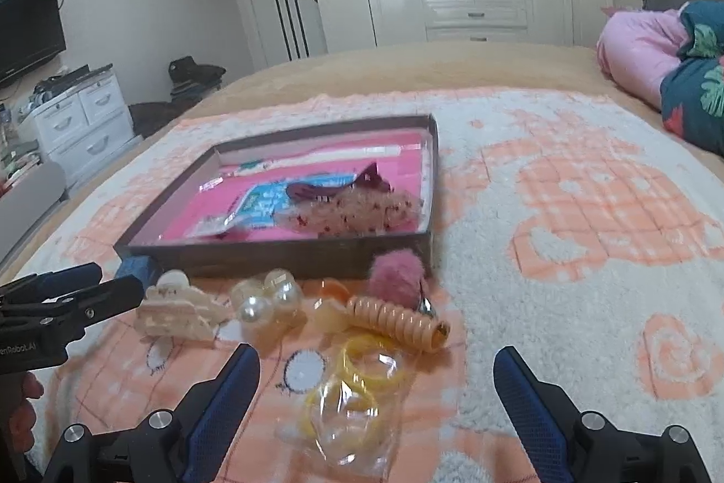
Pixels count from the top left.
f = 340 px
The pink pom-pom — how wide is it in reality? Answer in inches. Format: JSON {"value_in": 1.2}
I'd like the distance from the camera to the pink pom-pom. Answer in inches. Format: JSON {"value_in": 7.5}
